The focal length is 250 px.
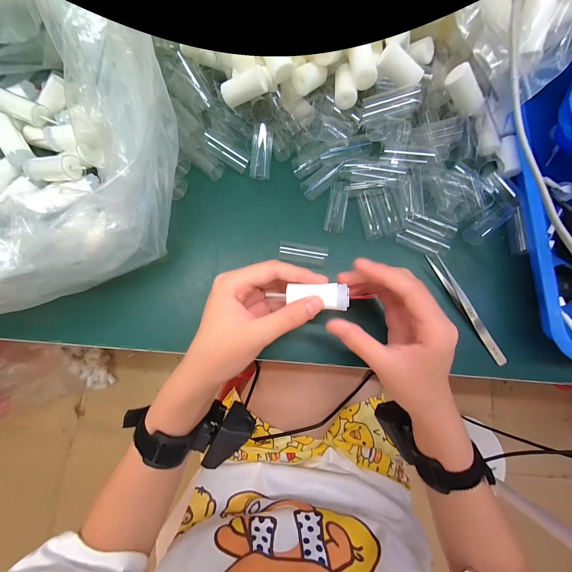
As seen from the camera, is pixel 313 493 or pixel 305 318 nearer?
pixel 305 318

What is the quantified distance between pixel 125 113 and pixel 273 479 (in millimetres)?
431

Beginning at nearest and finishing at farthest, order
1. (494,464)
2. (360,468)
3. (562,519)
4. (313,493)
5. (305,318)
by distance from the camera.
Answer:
(305,318)
(313,493)
(360,468)
(494,464)
(562,519)

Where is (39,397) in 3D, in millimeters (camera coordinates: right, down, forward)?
(-837, 378, 865)

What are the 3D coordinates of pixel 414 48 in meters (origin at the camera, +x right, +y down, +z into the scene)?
(0.125, -0.232, 0.249)

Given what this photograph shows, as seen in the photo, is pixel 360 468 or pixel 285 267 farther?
pixel 360 468

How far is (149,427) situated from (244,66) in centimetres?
32.6

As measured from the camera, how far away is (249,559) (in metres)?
0.239

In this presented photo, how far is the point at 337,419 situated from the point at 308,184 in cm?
37.7

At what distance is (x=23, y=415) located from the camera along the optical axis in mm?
857

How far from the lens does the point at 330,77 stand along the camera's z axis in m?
0.254

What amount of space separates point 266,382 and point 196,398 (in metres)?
0.222

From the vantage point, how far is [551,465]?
108.1 centimetres

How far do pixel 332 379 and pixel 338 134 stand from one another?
327mm

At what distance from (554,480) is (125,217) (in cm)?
177.7

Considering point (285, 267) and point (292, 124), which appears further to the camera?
point (292, 124)

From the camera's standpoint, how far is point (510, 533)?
23.8 centimetres

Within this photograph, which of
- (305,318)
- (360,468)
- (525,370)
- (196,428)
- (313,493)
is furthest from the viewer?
(360,468)

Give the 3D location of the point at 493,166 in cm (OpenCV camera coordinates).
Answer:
(22.0, -12.6, 27.0)

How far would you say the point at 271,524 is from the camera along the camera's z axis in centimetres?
27.6

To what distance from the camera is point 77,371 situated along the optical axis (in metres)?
0.915

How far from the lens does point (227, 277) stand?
200mm

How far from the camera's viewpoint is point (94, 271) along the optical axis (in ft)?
0.696
